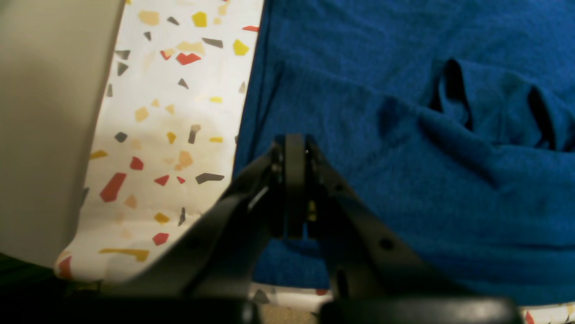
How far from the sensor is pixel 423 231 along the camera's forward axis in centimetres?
17.8

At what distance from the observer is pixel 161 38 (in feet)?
0.60

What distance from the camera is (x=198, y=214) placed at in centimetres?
17.7

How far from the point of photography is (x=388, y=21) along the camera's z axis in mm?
192

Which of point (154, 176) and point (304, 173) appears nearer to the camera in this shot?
point (304, 173)

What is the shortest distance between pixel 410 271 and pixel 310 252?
126 millimetres

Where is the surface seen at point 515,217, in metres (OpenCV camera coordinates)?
(0.167, 0.040, 0.181)

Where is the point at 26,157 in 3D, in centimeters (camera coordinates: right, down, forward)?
(-19.7, -0.5, 17.7)

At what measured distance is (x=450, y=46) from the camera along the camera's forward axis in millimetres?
196

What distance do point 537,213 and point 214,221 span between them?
23.7 cm

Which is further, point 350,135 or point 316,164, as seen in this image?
point 350,135

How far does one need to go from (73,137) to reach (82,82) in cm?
4.3

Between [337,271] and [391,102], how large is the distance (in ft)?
0.49

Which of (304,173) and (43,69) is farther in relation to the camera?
(43,69)

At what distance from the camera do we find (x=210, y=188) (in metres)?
0.18

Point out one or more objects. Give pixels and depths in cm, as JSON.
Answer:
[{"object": "cloth", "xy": [404, 179], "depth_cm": 18.3}]

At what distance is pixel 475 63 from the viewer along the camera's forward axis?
19.0 cm

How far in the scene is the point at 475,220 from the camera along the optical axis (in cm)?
18.0
